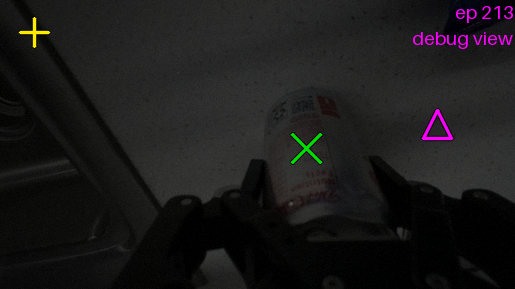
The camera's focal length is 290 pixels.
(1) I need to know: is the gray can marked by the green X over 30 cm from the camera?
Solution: No.
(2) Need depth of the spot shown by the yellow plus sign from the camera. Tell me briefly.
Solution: It's 17.2 cm away.
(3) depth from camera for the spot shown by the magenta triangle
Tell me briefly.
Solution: Roughly 20.5 cm.
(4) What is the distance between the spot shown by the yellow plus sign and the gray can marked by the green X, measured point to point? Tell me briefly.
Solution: roughly 17.1 cm
